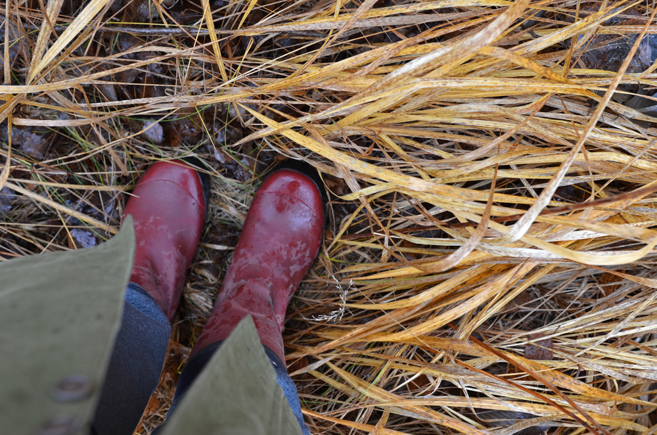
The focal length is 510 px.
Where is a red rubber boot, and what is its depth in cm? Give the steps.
Pixel: (270, 259)
Edge pixels: (195, 353), (304, 174)
Size in the image = √((304 − 195)² + (353 − 174)²) = 210 px
True size ≈ 25.0 cm
Depth = focal length × true size / size in the image = 510 × 25.0 / 210 = 60.7 cm
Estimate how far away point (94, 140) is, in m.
0.591
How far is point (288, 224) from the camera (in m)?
0.613
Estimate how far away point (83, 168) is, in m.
0.603
